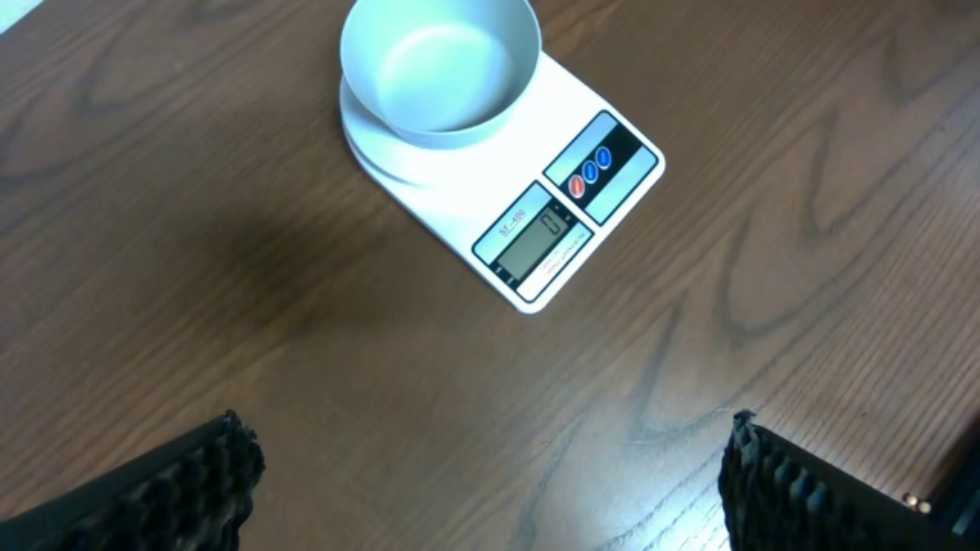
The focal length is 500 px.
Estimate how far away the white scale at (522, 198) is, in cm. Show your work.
True span ≈ 15.2 cm
Edge pixels: (420, 219), (559, 64)
Span in the image = √((559 − 420)² + (219 − 64)²) = 208 px
Distance = focal length × true span / span in the image = 500 × 15.2 / 208 = 36.5 cm
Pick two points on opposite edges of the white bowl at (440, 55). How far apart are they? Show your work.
True span ≈ 11.4 cm
Edge pixels: (345, 74), (533, 74)
Span in the image = 533 − 345 = 188 px
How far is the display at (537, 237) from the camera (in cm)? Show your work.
True span ≈ 5.3 cm
Edge pixels: (507, 271), (559, 215)
Span in the image = √((559 − 507)² + (271 − 215)²) = 76 px
Distance = focal length × true span / span in the image = 500 × 5.3 / 76 = 34.9 cm
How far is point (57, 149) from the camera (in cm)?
37.4
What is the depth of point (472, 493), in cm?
32.0
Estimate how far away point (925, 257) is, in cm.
35.2
